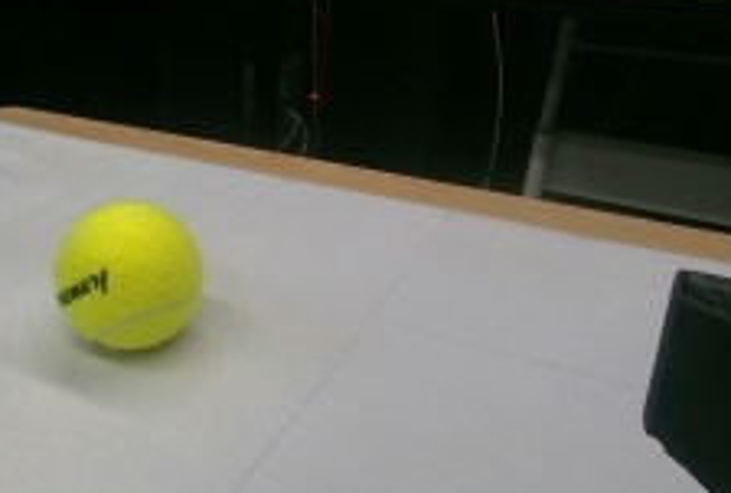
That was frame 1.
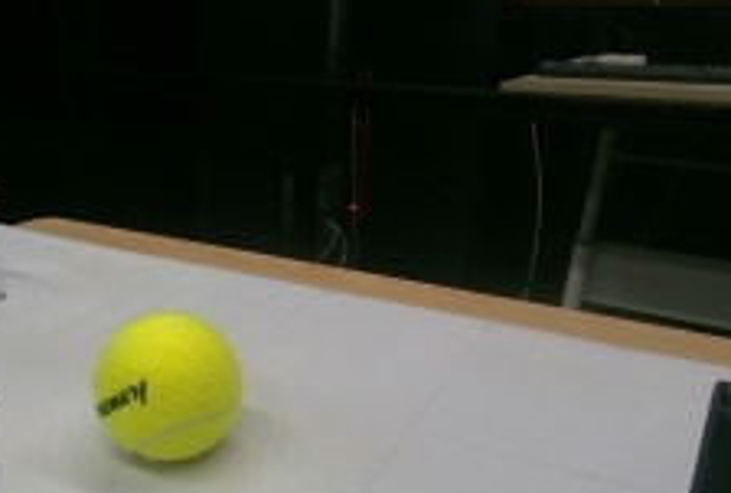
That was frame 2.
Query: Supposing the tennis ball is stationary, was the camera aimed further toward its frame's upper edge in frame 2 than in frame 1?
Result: yes
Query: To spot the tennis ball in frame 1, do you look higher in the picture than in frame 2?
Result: yes
